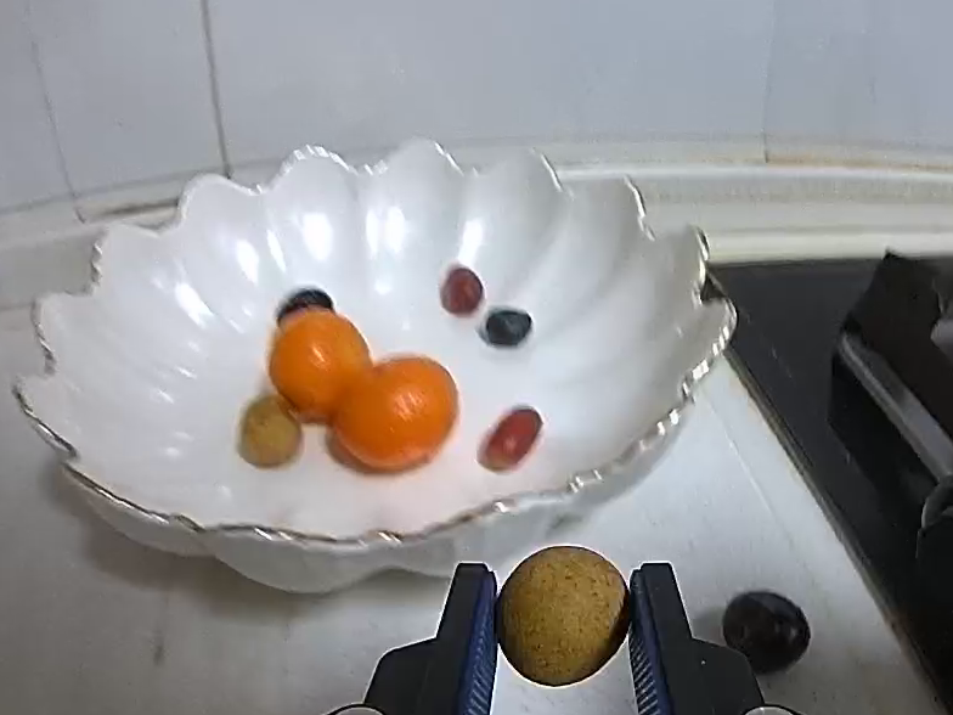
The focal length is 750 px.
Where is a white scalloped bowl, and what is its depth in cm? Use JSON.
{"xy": [154, 361], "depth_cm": 30.0}
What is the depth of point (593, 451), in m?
0.282
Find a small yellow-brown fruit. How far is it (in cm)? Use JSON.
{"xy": [559, 613], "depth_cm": 11.2}
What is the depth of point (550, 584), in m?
0.114
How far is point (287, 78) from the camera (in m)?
0.375
